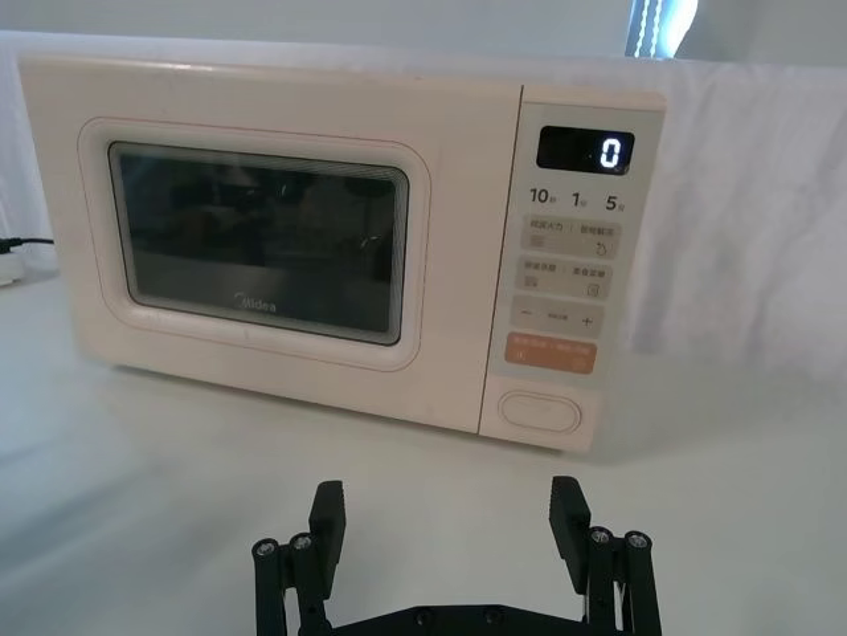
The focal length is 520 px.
How long would the button be if I held it up to a ruler? I'd say 5.6 centimeters.
What's the depth to the orange key? Estimated at 34.6 centimeters.
Please report the distance between the lens and the button. Estimated at 36.3 centimeters.
Kindly provide the distance between the button at (539, 411) and the orange key at (549, 354). About 4.5 centimeters apart.
